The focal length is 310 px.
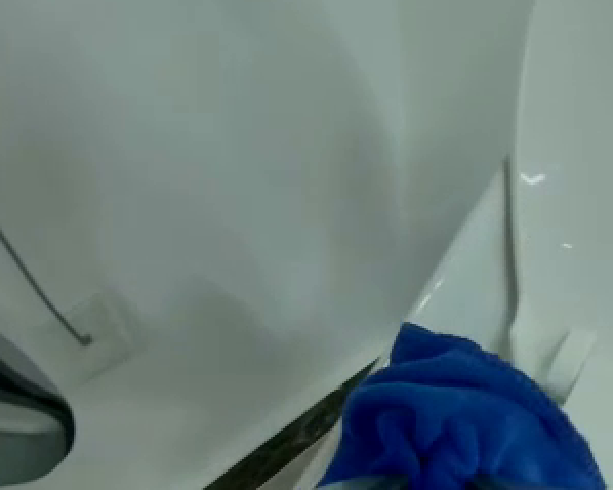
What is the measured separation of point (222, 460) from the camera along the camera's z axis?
0.52 meters

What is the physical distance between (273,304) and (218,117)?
30.0cm

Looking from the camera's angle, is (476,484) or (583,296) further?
(583,296)

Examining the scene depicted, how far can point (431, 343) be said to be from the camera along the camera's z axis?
107 millimetres

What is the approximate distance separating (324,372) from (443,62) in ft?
2.09

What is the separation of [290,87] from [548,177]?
0.46 meters

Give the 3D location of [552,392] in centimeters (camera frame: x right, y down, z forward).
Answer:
(11.5, 6.9, 10.4)

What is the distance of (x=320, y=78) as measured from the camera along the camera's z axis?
1.726 ft

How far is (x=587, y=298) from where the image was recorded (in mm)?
113

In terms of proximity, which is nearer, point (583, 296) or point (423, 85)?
point (583, 296)

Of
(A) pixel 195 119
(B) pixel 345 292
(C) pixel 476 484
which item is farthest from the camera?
(B) pixel 345 292

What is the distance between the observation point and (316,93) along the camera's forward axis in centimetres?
53.0

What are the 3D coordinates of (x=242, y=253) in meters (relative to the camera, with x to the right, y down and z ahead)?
(-0.099, 0.012, 0.517)

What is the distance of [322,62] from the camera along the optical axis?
0.52m

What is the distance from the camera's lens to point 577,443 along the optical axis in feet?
0.22

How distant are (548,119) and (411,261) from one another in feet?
1.93

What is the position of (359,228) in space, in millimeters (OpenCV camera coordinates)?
(102, -34, 621)

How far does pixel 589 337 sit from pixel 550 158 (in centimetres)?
10.0

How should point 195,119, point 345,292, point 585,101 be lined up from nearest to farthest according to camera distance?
1. point 585,101
2. point 195,119
3. point 345,292

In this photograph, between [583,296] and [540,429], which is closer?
[540,429]

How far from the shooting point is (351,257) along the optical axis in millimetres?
623

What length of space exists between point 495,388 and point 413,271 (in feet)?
2.08

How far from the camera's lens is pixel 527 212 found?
137 mm
